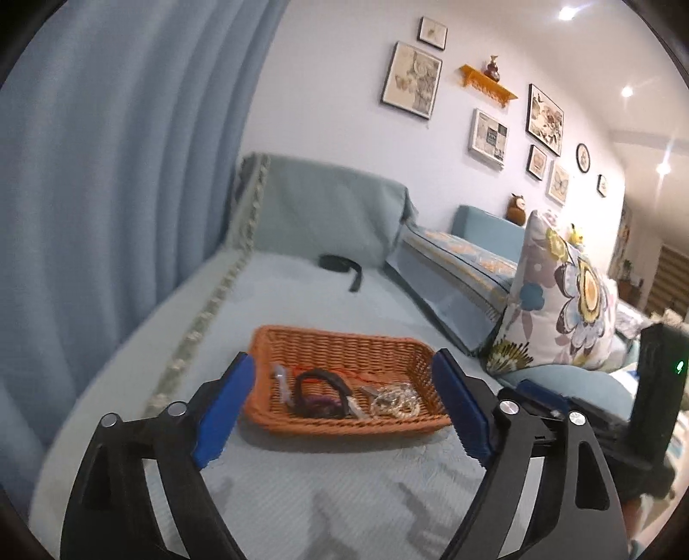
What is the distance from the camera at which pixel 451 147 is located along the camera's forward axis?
1.306m

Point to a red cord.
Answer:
[346, 374]

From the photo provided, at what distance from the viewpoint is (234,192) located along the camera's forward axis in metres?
1.112

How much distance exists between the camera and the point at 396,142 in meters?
1.256

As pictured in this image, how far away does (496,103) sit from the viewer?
1.224m

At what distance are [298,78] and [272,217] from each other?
0.779 metres

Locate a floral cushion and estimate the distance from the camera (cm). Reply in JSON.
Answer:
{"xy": [556, 297], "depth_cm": 43.7}

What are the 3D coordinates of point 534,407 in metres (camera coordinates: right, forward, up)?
(0.125, 0.127, -0.081)

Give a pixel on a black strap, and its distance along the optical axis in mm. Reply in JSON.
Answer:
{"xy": [340, 265], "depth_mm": 1089}

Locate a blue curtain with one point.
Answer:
(108, 172)

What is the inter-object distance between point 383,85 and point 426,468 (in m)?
1.574

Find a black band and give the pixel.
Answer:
(321, 386)

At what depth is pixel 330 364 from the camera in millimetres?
409

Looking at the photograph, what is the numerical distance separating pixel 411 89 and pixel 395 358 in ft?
4.646

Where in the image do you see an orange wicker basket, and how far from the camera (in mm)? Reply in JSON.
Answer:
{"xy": [336, 345], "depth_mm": 413}

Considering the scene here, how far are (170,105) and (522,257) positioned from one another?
0.858m

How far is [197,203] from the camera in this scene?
727 millimetres

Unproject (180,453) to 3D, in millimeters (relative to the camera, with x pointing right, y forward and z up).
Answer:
(-47, 54, -49)

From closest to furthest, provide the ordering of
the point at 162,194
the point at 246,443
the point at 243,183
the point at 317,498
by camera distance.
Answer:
the point at 317,498
the point at 246,443
the point at 162,194
the point at 243,183

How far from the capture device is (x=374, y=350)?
1.405 ft

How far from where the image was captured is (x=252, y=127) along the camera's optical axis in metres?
1.105

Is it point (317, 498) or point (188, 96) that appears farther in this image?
point (188, 96)

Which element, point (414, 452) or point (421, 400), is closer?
point (414, 452)
